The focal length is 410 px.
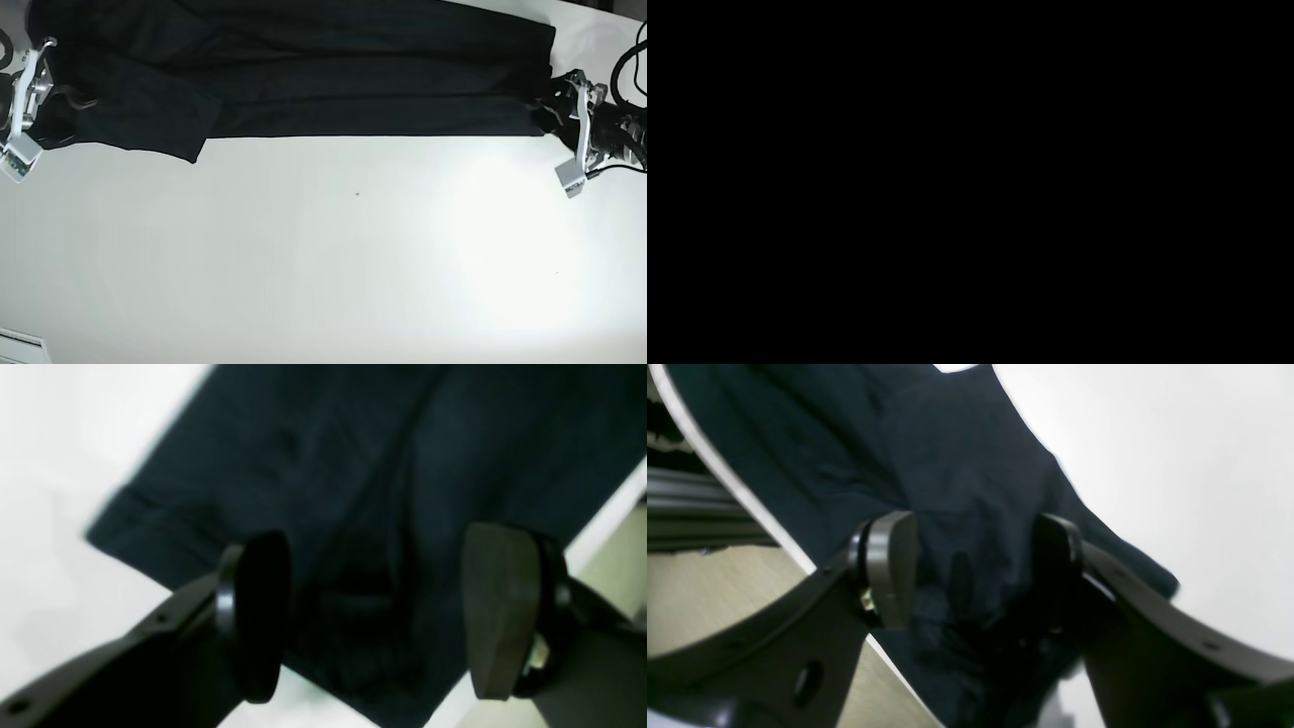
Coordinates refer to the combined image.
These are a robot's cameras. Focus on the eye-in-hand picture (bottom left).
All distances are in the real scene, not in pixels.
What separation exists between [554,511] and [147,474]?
211mm

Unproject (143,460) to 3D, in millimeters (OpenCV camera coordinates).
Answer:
(-81, -38, 206)

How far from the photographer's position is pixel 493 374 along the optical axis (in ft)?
0.663

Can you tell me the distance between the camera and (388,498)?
208 mm

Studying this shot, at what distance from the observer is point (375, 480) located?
0.680 feet

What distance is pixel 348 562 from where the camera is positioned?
214 mm

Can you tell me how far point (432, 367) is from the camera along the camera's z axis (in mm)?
201

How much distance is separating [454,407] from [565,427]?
6.7 centimetres

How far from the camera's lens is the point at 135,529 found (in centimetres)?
21.0

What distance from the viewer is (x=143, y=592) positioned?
21.1cm

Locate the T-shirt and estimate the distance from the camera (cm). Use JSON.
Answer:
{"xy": [377, 454], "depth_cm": 20.6}

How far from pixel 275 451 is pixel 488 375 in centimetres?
11.1

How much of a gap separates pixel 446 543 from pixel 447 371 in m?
0.084

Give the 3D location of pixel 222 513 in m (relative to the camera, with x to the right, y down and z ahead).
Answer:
(-0.044, -0.014, 0.199)

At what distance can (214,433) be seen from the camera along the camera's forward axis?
0.674ft
